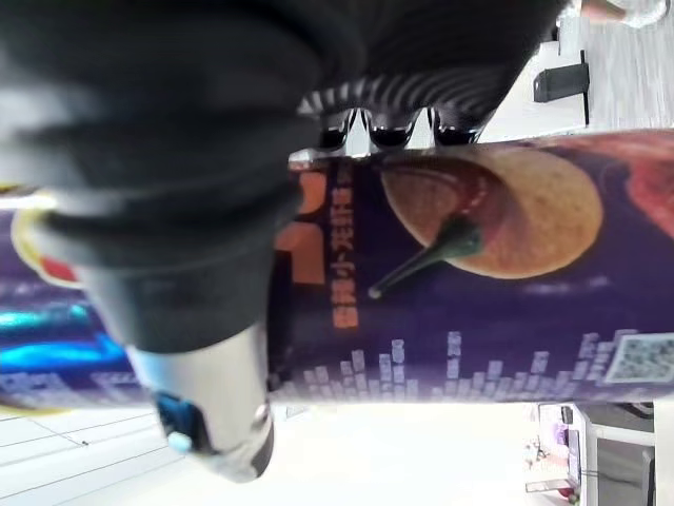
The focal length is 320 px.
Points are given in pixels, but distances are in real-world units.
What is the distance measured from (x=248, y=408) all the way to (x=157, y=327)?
0.03 meters

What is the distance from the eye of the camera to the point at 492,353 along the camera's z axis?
0.245 ft

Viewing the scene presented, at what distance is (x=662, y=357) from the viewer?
0.07 meters

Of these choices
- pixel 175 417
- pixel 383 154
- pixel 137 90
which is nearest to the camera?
pixel 137 90

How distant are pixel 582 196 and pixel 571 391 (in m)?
0.05

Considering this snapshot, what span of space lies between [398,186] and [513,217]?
0.03m

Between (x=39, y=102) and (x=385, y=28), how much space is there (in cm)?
5.3

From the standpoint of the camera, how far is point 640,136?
8.3 centimetres

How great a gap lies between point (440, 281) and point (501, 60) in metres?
0.05

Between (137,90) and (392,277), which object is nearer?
(137,90)

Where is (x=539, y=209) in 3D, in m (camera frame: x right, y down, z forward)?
(0.049, -0.013, 0.075)

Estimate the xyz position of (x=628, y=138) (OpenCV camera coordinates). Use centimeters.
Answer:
(7.9, -3.3, 8.3)

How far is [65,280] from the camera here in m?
0.08

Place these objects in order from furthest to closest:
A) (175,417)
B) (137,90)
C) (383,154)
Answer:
1. (383,154)
2. (175,417)
3. (137,90)

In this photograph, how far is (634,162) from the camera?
7.6 centimetres

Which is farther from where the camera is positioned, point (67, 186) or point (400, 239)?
point (400, 239)

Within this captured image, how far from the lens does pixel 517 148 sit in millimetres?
85

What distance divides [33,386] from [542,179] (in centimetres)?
13.9

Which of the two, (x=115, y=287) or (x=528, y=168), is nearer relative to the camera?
(x=115, y=287)

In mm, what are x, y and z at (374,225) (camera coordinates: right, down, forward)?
(11, -10, 77)

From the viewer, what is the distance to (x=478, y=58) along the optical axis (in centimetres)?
6.4

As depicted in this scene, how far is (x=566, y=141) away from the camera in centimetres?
8.5

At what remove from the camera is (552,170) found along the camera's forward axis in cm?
7.8
